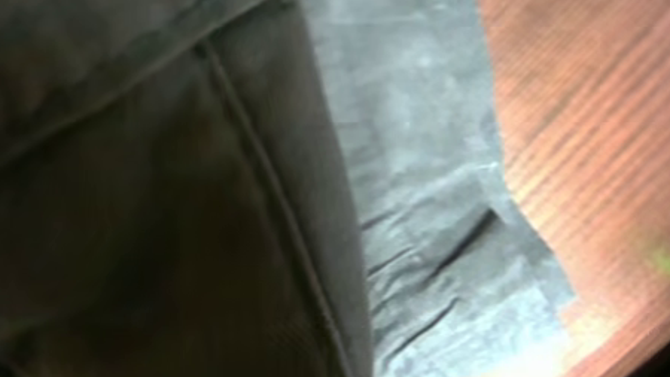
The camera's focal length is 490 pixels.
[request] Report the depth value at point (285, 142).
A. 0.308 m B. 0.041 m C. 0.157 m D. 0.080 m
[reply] C
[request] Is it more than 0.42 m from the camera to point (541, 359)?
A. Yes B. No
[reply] B
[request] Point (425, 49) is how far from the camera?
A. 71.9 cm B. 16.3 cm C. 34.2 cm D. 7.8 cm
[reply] B
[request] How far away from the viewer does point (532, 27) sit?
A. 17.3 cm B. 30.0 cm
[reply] A
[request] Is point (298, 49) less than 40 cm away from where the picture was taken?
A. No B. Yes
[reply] B
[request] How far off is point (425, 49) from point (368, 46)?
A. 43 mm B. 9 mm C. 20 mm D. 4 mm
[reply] C
